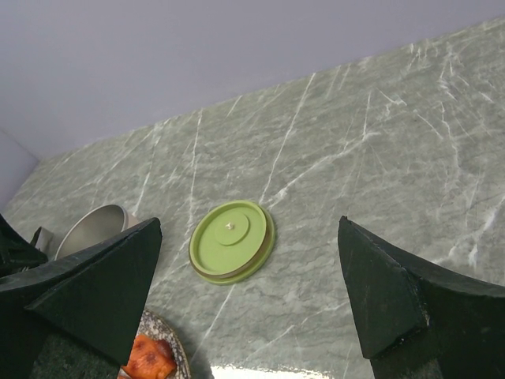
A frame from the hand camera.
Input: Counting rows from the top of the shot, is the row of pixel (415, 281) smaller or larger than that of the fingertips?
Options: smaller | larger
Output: larger
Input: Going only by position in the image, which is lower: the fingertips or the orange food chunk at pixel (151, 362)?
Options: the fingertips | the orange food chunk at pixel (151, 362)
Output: the orange food chunk at pixel (151, 362)
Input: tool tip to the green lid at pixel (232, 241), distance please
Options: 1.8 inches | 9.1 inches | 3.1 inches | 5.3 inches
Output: 9.1 inches
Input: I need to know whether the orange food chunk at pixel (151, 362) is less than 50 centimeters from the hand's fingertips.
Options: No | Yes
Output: Yes
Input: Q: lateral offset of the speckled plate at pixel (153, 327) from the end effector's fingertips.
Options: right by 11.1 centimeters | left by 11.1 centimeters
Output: left by 11.1 centimeters
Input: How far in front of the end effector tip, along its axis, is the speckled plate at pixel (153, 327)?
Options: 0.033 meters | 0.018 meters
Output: 0.018 meters
